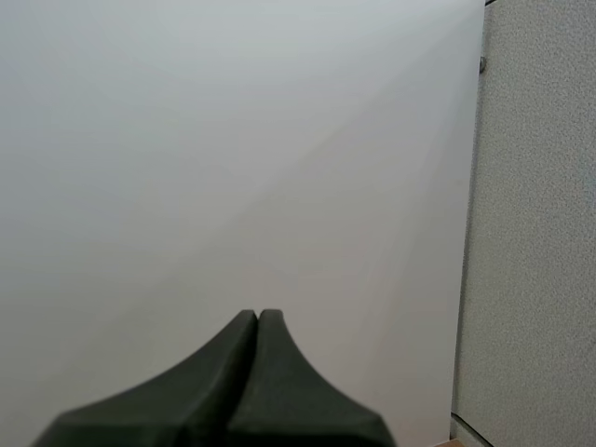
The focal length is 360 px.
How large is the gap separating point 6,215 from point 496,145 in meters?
0.545

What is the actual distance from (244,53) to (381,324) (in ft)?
1.228

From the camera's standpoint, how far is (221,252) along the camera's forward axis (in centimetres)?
40.3

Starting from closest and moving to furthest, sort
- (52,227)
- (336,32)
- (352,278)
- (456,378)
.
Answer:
(52,227) < (336,32) < (352,278) < (456,378)

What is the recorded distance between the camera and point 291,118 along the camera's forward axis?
1.300ft

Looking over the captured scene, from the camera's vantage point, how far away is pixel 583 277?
363mm

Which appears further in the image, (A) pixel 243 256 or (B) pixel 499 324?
(B) pixel 499 324

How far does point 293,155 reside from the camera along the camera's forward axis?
0.406 metres

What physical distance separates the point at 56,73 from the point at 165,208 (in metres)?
0.153

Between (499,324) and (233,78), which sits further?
(499,324)

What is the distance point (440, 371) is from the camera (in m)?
0.542

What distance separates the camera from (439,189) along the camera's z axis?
0.476m

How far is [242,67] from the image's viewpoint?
37.0cm

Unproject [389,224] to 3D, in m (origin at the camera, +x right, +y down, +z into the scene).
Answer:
(0.114, -0.003, 0.463)

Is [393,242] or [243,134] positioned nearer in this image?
[243,134]

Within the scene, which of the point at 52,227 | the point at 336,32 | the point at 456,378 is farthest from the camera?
the point at 456,378

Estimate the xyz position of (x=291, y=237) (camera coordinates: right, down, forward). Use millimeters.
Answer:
(-11, 12, 425)

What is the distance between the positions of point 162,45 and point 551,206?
437mm

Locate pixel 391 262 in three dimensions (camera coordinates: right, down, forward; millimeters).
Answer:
(120, 46, 475)

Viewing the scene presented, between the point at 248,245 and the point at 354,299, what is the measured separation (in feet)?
0.523

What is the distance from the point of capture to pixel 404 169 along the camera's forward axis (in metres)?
0.453

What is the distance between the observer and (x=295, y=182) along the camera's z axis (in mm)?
413

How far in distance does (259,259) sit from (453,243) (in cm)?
27.3
